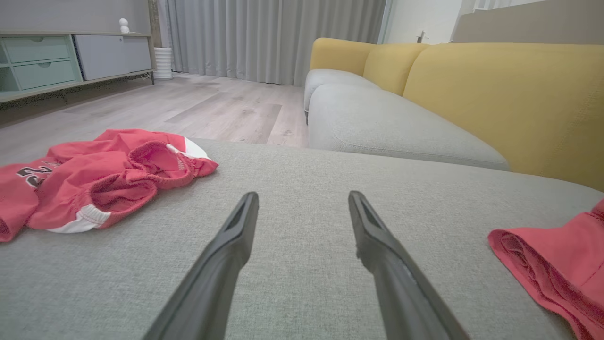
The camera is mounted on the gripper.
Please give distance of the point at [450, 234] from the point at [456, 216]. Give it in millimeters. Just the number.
43
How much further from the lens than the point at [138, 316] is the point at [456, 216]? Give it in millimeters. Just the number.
125
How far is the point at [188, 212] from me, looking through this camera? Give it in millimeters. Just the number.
247
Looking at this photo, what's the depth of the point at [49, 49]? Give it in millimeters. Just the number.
1367
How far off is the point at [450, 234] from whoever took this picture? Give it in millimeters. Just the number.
253
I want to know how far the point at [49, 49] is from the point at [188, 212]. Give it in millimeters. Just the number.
2066
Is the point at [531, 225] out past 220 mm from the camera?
Yes.
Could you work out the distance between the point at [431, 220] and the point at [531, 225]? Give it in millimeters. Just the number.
142
